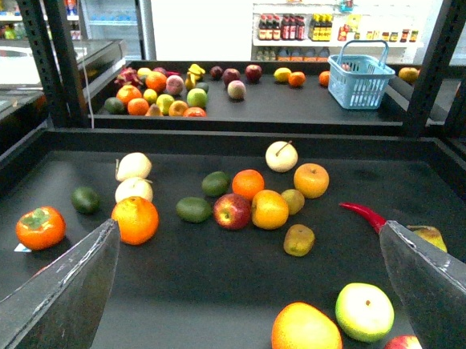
With the origin at the red chilli pepper seen at (375, 217) and x increasing to the right in the image, is the dull brownish-yellow fruit seen at (298, 241)'s x coordinate negative or positive?
Negative.
One person says the green apple seen at (364, 312) is left of the red apple seen at (231, 209) in the camera view; another says right. Which word did the correct person use: right or left?
Right.
Which side of the image has the green apple seen at (364, 312) in it, right or left?
Right.
Moving a pointer rightward across the image, is the red chilli pepper seen at (375, 217) reached after the red apple seen at (231, 209)?
Yes.
